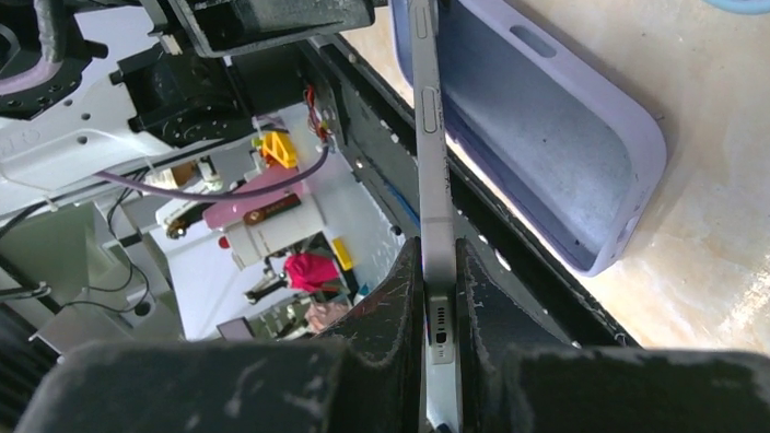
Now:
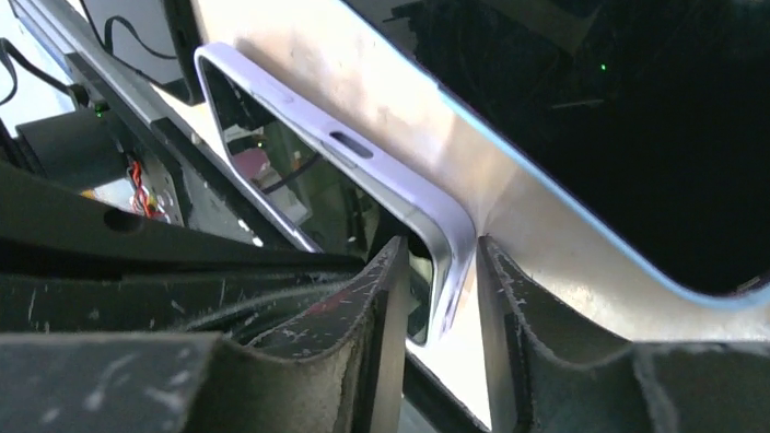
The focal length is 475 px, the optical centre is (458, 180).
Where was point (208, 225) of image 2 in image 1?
[360, 134]
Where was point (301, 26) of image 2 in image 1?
out of view
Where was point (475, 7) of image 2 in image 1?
out of view
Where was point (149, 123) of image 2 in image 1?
[318, 48]
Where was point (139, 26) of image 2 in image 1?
out of view
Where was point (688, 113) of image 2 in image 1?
out of view
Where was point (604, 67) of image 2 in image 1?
out of view
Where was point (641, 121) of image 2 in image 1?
out of view
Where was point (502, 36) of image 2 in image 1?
out of view
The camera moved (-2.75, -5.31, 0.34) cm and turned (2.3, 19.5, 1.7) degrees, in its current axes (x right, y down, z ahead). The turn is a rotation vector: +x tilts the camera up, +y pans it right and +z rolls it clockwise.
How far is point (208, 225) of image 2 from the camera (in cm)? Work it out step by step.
Same point in image 1: (360, 134)
Lens distortion: small
Without the rotation = (360, 134) rotated by (-2.3, -19.5, -1.7) degrees = (170, 154)
Parallax in y = 154 - 225 = -71 px
Pixels from centre = 154 - 180 = -26 px
Depth = (focal length * move down - pixels from centre * move ahead) / parallax = (475 * (-5.31) - (-26) * 0.34) / (-71) = (-2522.25 - (-8.84)) / (-71) = -2513.41 / (-71) = 35.4 cm
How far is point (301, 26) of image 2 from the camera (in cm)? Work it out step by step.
Same point in image 1: out of view, so can't triangulate
Estimated depth: about 17.0 cm
